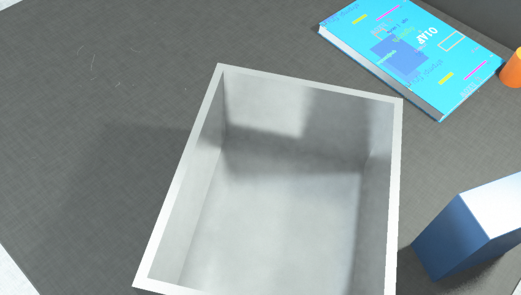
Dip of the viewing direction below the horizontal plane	56°
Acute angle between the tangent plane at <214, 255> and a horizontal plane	0°
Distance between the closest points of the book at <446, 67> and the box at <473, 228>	14 cm
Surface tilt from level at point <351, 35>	0°
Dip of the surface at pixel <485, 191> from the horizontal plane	0°
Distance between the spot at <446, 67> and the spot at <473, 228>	33 cm
